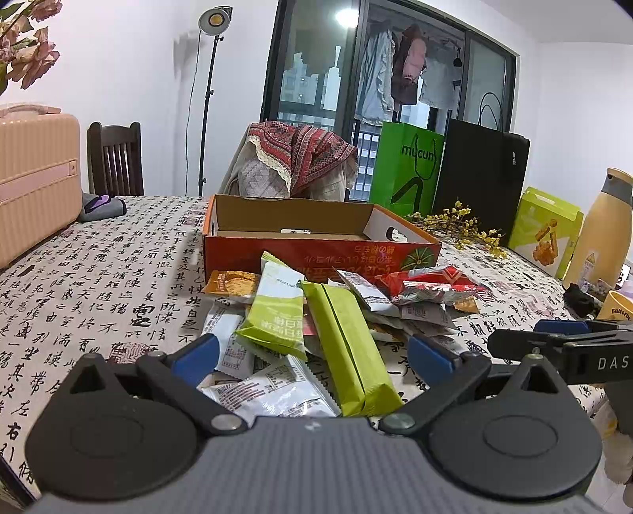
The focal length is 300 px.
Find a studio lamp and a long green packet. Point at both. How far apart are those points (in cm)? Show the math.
Studio lamp: pixel (214, 22), depth ≈ 122.5 cm
Long green packet: pixel (366, 391), depth ≈ 19.7 cm
Offset across the image ≈ 163.1 cm
Depth offset = 122.5 − 19.7 = 102.8 cm
Distance = √(offset across the image² + depth offset²) = √(163.1² + 102.8²) = 192.8 cm
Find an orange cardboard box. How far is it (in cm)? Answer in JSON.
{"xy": [337, 229], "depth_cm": 60.4}
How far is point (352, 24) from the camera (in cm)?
173.1
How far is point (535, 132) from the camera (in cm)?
204.6
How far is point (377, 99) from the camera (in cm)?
245.8
